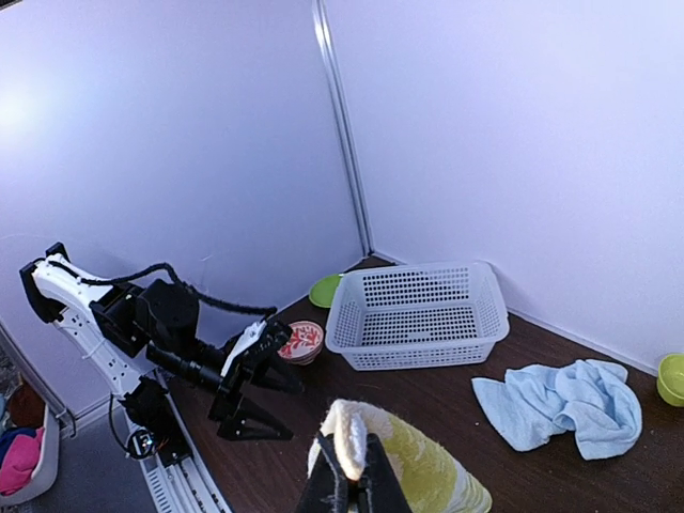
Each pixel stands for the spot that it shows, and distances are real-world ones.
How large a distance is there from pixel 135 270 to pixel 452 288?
0.738 m

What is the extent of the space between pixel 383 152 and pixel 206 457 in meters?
0.825

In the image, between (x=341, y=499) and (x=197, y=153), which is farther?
(x=197, y=153)

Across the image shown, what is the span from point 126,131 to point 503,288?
910 mm

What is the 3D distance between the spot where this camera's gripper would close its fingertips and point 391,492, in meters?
0.031

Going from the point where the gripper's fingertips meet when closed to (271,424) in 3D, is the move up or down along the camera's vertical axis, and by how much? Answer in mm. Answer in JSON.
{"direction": "down", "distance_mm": 138}

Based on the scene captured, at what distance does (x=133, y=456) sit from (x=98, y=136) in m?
0.664

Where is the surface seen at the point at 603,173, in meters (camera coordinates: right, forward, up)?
(0.437, 0.503, 0.138)

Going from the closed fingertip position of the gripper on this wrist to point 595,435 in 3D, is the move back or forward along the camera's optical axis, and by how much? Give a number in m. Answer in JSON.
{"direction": "forward", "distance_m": 0.314}

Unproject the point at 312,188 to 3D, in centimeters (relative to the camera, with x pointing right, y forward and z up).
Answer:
(-9.6, 98.9, 18.1)

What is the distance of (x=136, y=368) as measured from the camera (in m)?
0.576

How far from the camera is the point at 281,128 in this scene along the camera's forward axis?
0.871 meters

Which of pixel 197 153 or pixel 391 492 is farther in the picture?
pixel 197 153

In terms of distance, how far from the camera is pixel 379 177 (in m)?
0.980

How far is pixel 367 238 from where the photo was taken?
1.149 m

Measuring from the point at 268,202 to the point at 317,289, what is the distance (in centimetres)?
27.2

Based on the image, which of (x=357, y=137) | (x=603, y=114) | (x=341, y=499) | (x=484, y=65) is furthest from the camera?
(x=357, y=137)

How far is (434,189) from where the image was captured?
33.16 inches

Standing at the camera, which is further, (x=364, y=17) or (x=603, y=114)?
(x=364, y=17)

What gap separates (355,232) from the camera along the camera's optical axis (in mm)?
1143

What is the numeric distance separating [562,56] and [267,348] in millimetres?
622

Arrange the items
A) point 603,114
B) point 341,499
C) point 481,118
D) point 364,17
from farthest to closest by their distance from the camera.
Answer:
point 364,17 > point 481,118 > point 603,114 > point 341,499

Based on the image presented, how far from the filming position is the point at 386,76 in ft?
2.587

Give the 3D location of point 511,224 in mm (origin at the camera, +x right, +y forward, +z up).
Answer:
(346, 712, 62)

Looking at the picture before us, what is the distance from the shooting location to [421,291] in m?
0.844

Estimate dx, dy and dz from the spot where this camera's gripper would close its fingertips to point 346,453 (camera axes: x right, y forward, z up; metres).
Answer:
(-0.002, -0.015, 0.008)

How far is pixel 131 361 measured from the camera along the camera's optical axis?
57.2 cm
